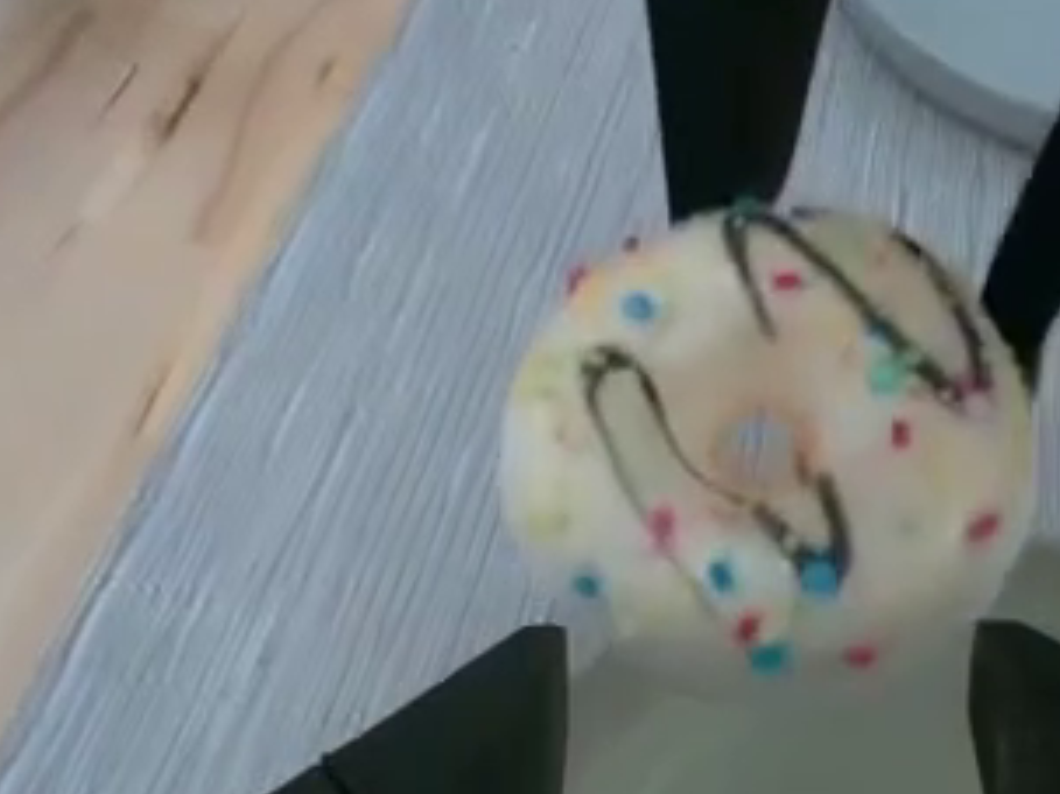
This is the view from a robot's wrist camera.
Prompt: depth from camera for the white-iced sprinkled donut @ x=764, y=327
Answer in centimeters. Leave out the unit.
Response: 10.2

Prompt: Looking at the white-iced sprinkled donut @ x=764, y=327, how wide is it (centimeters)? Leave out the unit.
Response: 4.6

